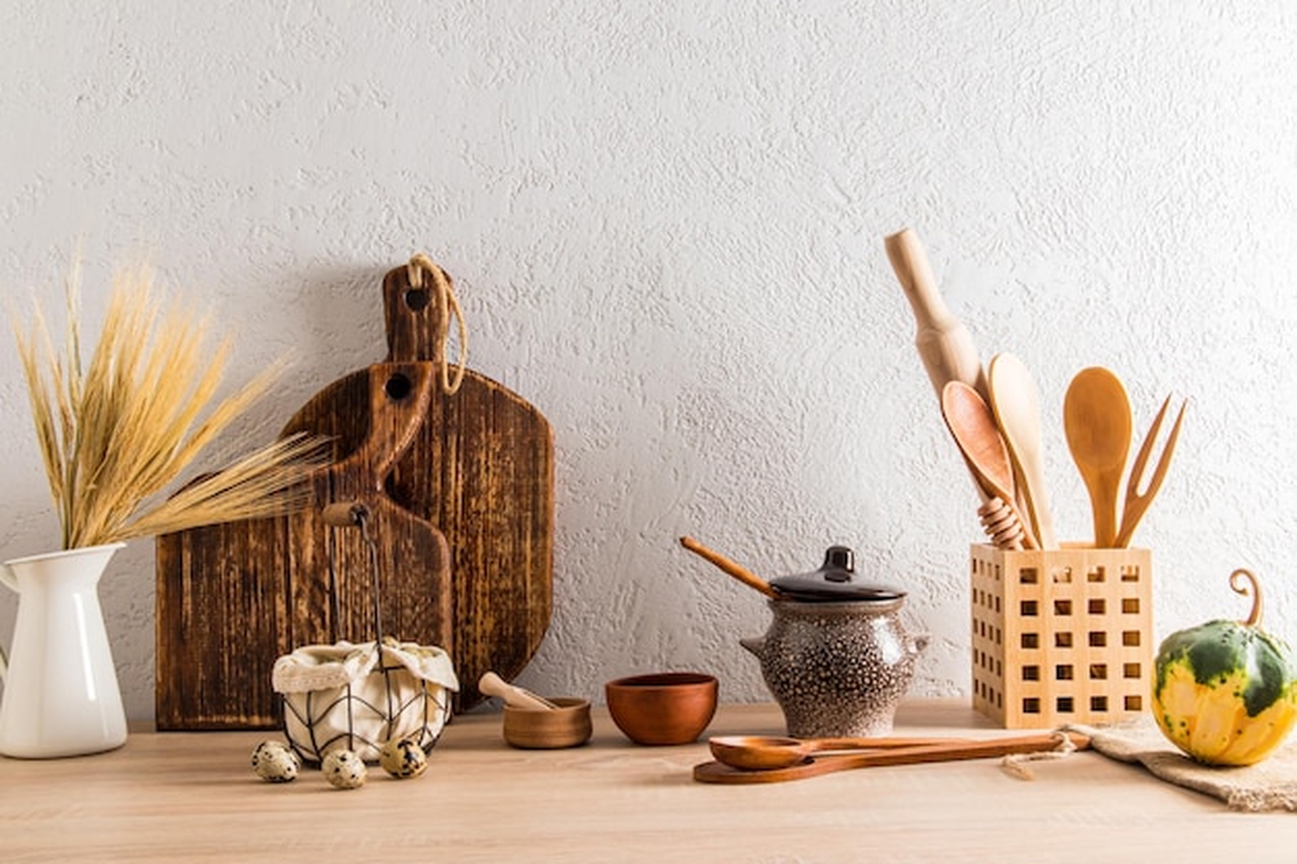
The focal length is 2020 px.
Operator: From this vantage point, how far off is the wire basket?
Options: 1.38 m | 2.16 m | 5.28 m | 3.38 m
Robot: 1.38 m
Operator: The dark speckled ceramic pot — depth?
Options: 3.67 m | 1.42 m | 2.29 m | 0.89 m
Robot: 1.42 m
Operator: What depth would a depth sensor at the camera report for the long handled wooden spoon at pixel x=889, y=757?
Options: 0.70 m | 1.38 m
Robot: 1.38 m
Operator: How far into the scene is the wooden utensil holder, counting from the camera?
Options: 6.17 m | 3.05 m | 1.51 m
Robot: 1.51 m
